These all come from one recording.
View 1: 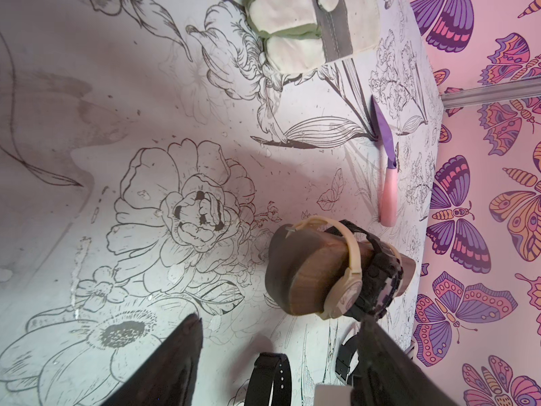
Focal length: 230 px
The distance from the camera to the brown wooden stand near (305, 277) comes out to 0.128 m.
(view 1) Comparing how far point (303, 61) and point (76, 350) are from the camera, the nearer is point (76, 350).
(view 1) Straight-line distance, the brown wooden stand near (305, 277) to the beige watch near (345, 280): 0.033 m.
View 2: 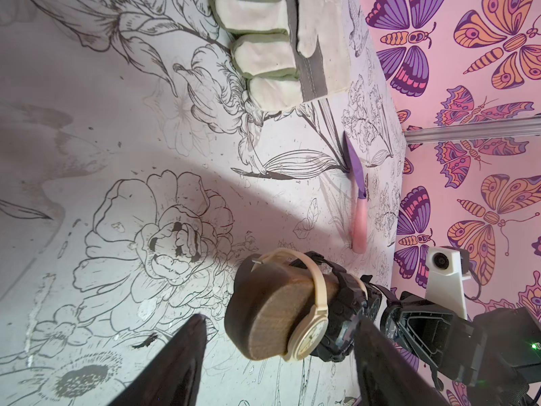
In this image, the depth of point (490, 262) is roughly 0.609 m.
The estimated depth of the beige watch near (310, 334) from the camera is 0.142 m.
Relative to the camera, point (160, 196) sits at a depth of 0.160 m.
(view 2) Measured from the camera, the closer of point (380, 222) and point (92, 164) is point (92, 164).
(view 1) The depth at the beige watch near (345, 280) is 0.144 m.
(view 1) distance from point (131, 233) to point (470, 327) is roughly 0.858 m
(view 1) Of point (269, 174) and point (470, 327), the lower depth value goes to point (269, 174).
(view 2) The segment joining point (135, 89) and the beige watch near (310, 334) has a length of 0.180 m.
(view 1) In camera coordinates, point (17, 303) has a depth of 0.115 m.
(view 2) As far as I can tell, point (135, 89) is 0.145 m from the camera.
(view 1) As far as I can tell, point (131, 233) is 0.145 m from the camera.
